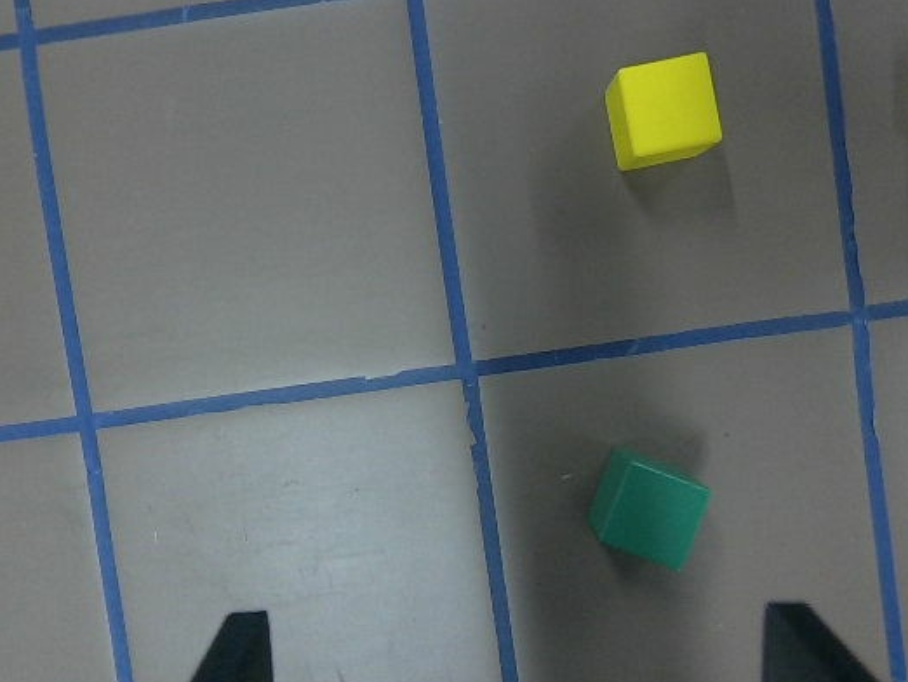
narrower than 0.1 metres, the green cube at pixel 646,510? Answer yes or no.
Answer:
Yes.
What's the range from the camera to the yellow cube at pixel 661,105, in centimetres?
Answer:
43.8
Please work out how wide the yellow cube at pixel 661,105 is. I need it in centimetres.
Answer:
5.8
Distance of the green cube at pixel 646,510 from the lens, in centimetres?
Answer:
44.6
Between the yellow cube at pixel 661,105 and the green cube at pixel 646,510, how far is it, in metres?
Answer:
0.222
